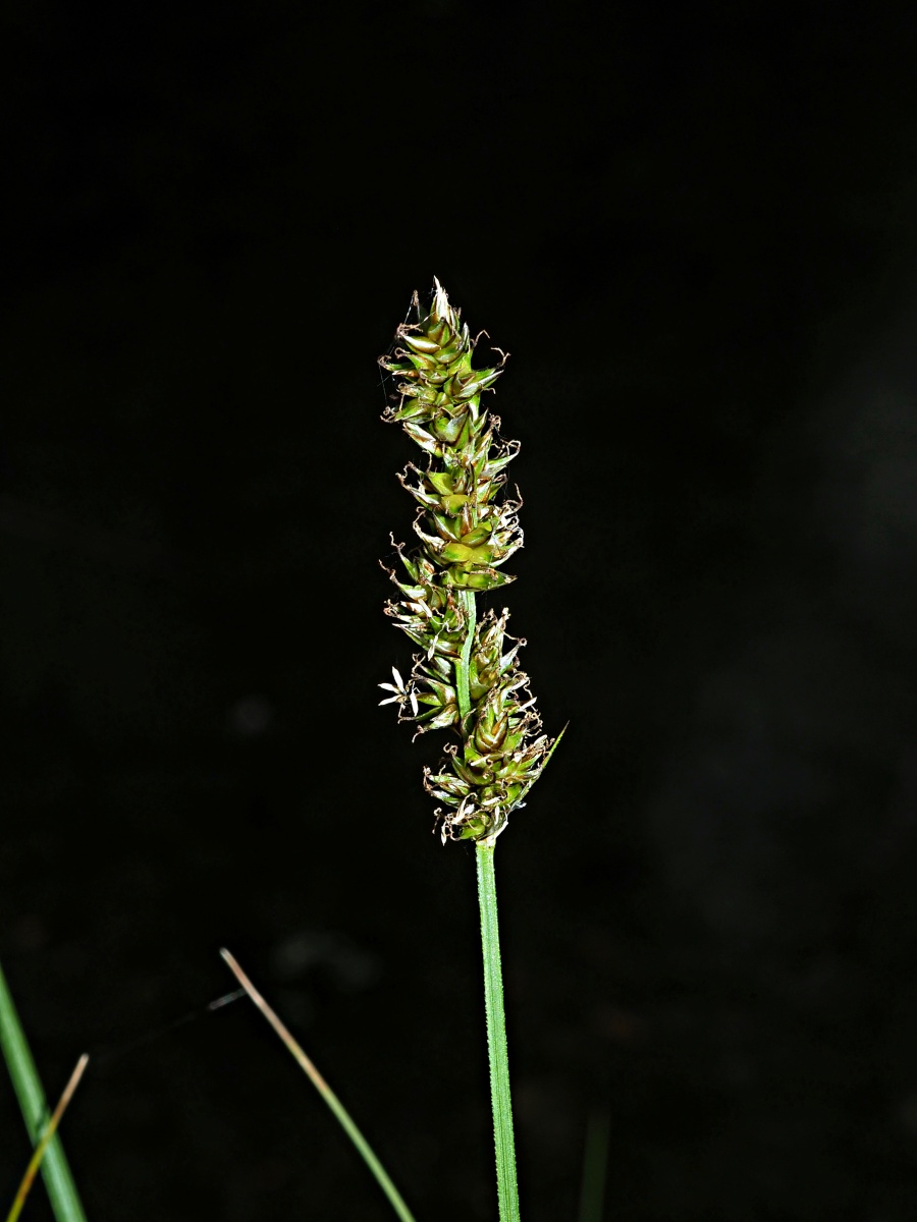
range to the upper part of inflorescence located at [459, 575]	13.4 centimeters
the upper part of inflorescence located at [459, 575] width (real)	0.9 centimeters
